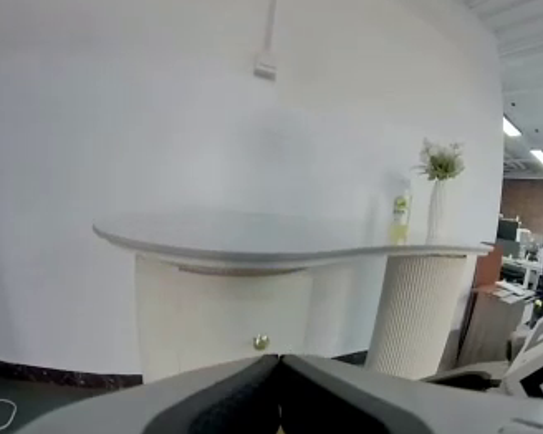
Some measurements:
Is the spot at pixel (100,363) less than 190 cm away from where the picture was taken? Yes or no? Yes.
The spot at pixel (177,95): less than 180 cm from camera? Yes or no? Yes.
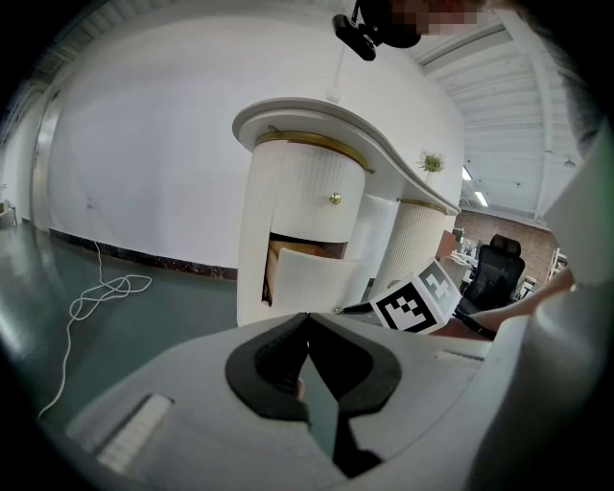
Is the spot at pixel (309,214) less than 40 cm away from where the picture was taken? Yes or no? Yes.
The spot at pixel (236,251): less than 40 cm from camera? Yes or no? No.
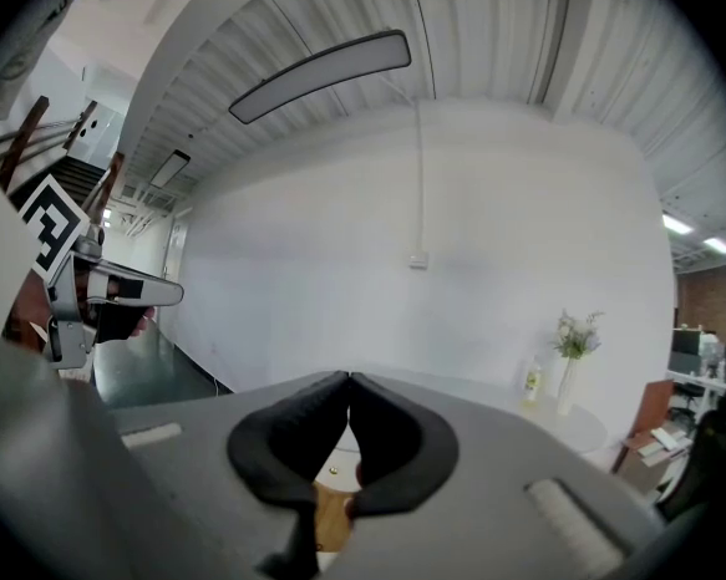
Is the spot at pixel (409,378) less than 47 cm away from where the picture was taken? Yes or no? No.
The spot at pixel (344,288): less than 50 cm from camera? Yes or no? No.
